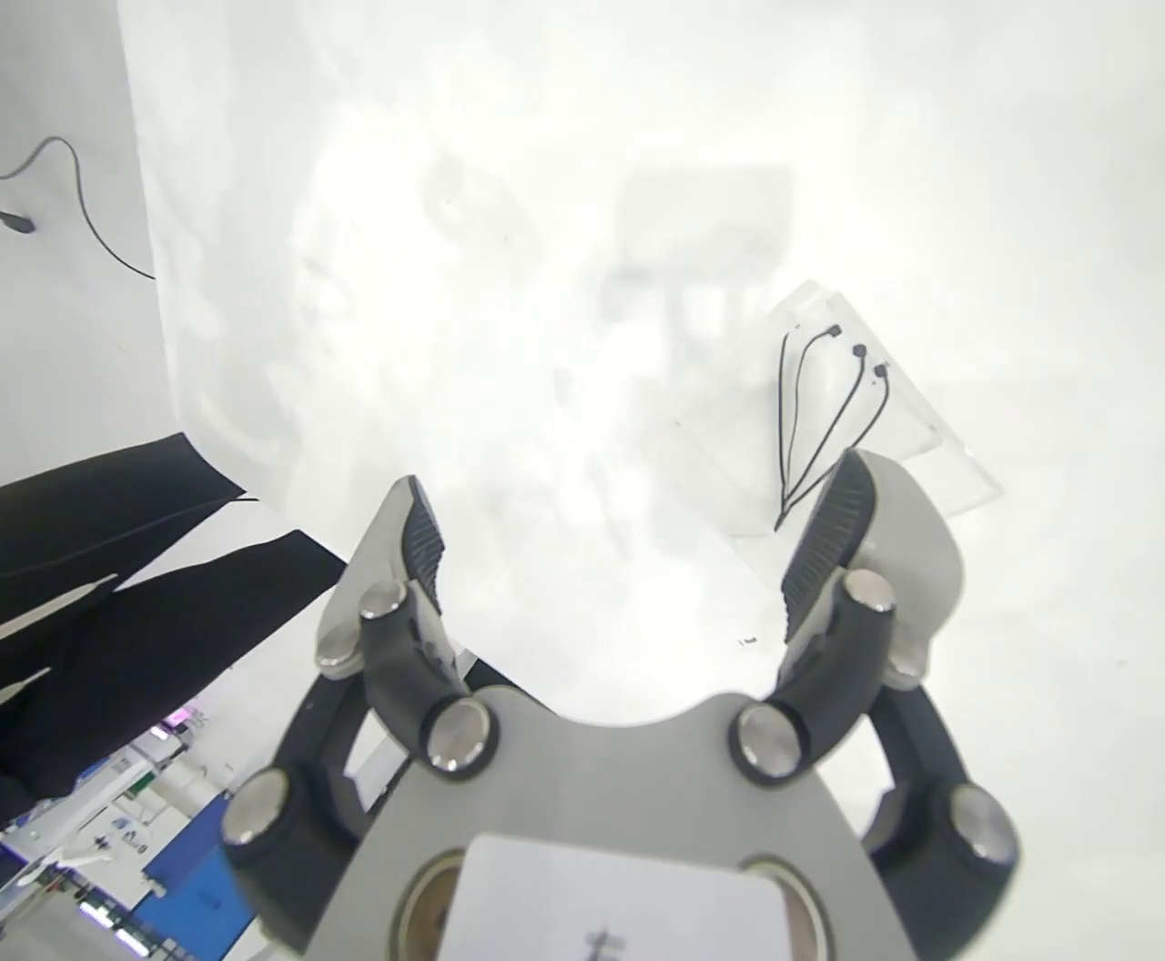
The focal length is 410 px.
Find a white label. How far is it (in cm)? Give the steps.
Position in the image: (528, 899)
Endpoints: (454, 897), (783, 897)
Size in the image = 783 - 454 = 329 px
True size: about 3.6 cm
Distance = focal length * true size / size in the image = 410 * 3.6 / 329 = 4.5 cm
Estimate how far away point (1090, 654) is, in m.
0.189
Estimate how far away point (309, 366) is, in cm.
26.6
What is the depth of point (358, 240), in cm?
21.8
